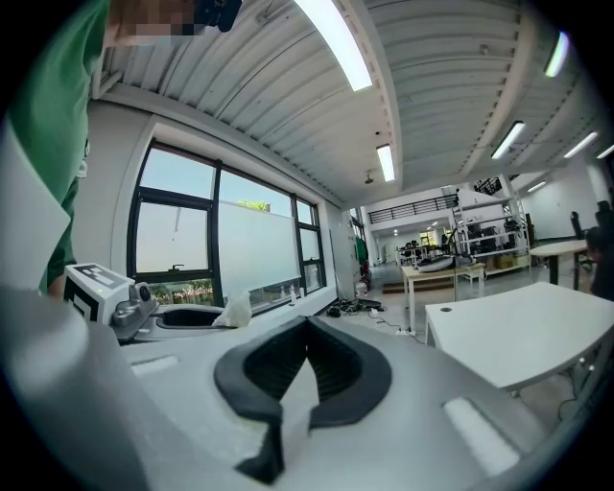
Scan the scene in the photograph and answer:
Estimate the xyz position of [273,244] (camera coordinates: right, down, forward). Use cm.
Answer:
(-58.8, -4.1, 244.8)

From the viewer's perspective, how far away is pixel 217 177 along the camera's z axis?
1.615m

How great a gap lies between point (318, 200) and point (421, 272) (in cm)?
277.3

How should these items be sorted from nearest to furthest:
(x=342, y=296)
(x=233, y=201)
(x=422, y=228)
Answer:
(x=233, y=201) < (x=342, y=296) < (x=422, y=228)

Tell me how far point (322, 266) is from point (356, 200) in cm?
229.7

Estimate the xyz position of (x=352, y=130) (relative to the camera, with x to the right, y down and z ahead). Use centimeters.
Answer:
(65.1, -169.7, 174.1)

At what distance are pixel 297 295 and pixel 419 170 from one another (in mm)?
3962

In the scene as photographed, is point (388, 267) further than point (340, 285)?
Yes

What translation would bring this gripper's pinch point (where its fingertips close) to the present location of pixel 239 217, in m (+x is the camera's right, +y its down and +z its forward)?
(-0.983, -0.476, 1.843)

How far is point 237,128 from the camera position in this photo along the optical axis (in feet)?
4.812

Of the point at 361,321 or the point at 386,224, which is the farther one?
the point at 386,224

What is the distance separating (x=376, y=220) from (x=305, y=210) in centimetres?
287.7

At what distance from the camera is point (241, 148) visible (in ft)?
5.401

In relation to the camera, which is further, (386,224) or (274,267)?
(386,224)

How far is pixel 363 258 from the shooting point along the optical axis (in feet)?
14.620

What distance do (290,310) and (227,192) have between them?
195.7 centimetres

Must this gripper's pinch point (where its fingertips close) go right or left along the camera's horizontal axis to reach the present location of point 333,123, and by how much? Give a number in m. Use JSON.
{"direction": "right", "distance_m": 0.350}

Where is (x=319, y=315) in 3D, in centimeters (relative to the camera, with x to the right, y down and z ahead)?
(22.9, 133.2, 265.0)

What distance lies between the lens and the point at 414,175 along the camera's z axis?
291.2 centimetres

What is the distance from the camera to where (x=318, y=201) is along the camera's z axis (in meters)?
3.627

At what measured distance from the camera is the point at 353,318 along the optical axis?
7.354ft

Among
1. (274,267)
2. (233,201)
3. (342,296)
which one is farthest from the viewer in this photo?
(342,296)

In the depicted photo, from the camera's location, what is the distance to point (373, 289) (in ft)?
12.780

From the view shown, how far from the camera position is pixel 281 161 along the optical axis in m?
2.211

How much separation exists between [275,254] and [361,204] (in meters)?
3.094

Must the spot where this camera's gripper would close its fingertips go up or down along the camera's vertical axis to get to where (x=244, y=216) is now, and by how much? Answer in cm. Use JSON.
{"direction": "up", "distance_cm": 50.2}

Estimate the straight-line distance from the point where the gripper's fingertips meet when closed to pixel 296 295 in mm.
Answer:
2742
